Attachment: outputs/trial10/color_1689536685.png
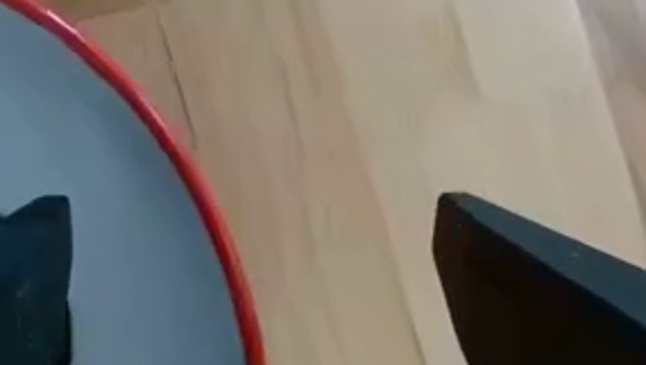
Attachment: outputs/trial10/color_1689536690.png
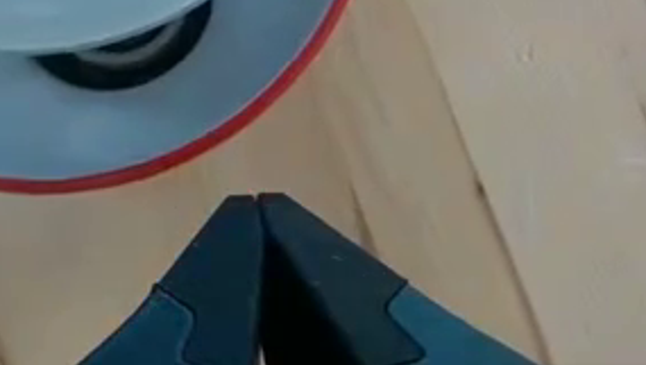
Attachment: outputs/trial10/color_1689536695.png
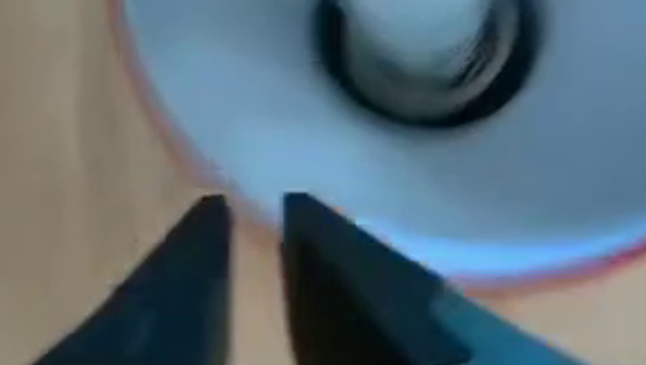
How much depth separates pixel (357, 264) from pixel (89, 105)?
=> Around 17.4 centimeters
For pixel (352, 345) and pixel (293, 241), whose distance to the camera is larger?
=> Pixel (293, 241)
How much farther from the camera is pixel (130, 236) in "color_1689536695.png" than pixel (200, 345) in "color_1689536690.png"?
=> 19.7 centimeters
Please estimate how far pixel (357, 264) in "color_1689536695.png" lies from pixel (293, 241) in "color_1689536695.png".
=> Around 1.5 centimeters
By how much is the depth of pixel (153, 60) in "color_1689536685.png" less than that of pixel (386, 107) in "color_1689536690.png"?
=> 6.0 centimeters
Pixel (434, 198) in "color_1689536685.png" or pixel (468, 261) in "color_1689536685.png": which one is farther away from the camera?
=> Pixel (434, 198) in "color_1689536685.png"
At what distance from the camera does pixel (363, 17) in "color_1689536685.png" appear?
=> Around 24.8 centimeters
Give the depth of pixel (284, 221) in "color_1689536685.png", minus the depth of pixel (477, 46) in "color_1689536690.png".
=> -5.6 centimeters
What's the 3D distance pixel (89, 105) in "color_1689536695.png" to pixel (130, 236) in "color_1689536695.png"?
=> Around 5.0 centimeters
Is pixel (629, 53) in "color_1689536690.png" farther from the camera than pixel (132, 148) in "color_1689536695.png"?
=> Yes
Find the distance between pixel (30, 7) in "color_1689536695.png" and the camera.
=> Around 25.6 centimeters
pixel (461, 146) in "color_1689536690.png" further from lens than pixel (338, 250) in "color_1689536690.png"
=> Yes
